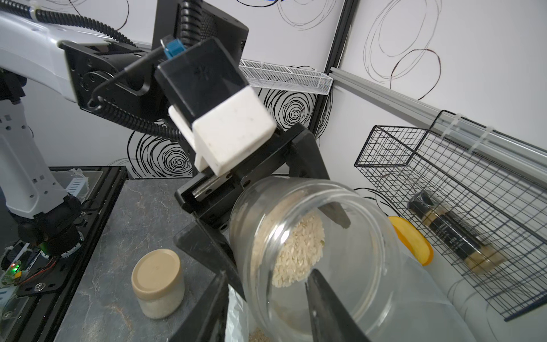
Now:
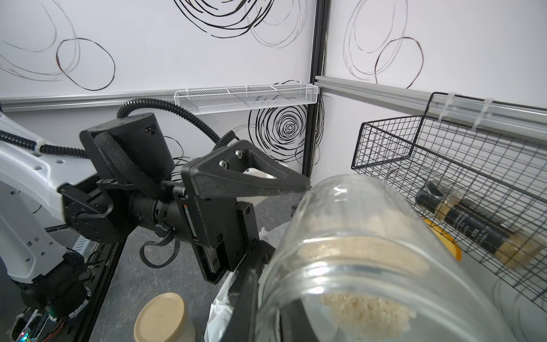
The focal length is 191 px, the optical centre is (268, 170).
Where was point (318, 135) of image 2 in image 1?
[322, 127]
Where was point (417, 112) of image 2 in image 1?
[423, 125]
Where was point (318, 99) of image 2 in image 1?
[330, 91]
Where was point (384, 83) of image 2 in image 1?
[398, 90]
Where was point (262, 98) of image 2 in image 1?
[275, 78]
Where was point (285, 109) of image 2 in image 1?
[294, 94]
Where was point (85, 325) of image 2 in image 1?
[77, 266]
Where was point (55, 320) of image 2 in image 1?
[47, 257]
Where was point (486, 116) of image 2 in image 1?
[484, 142]
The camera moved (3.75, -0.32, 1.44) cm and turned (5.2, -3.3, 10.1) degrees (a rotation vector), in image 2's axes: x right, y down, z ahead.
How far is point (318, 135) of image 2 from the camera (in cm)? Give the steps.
In image 1: (322, 127)
Lens distortion: small
With the camera's turn undone = (322, 127) rotated by (-5.2, 3.3, -10.1) degrees = (326, 135)
Parallax in x = 326 - 318 = 8 px, too small to triangulate
Depth by eye ≈ 79.2 cm
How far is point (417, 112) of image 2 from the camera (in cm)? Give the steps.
In image 1: (423, 125)
Lens distortion: small
With the camera's turn undone = (423, 125) rotated by (-5.2, 3.3, -10.1) degrees = (429, 113)
Parallax in x = 429 - 417 = 12 px
Pixels from centre = 429 - 268 = 161 px
Depth = (focal length · move right - pixels from centre · move ahead) / parallax = (191 · 3.75 - 161 · 1.44) / 12 = (716.25 - 231.84) / 12 = 484.41 / 12 = 40.4 cm
